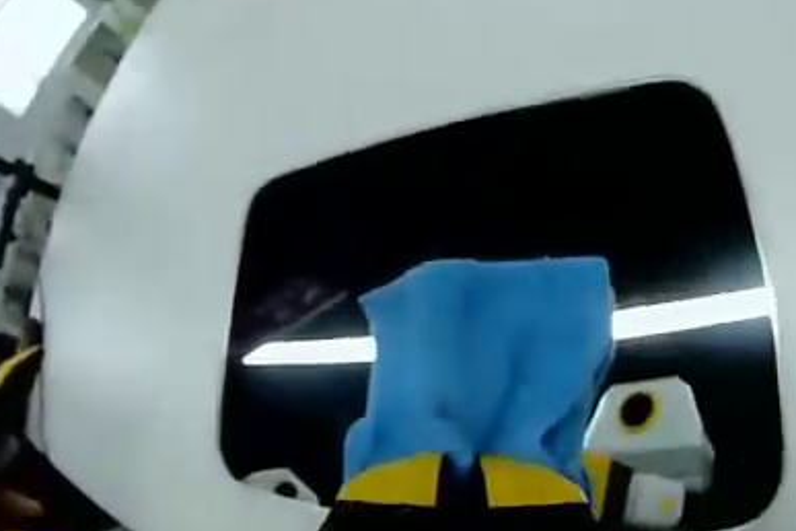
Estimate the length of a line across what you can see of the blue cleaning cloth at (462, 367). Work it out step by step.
True span ≈ 6.5 cm
Opposite edges: (375, 365), (605, 371)
Span in pixels = √((605 − 375)² + (371 − 365)²) = 230 px
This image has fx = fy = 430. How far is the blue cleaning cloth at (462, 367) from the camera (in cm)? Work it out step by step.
Depth = focal length × true span ÷ span in pixels = 430 × 6.5 ÷ 230 = 12.2 cm
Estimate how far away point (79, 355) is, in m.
0.312
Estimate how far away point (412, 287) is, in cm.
12.2
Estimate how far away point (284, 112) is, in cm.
25.4
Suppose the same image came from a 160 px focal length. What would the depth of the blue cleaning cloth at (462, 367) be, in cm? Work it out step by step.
Depth = focal length × true span ÷ span in pixels = 160 × 6.5 ÷ 230 = 4.5 cm
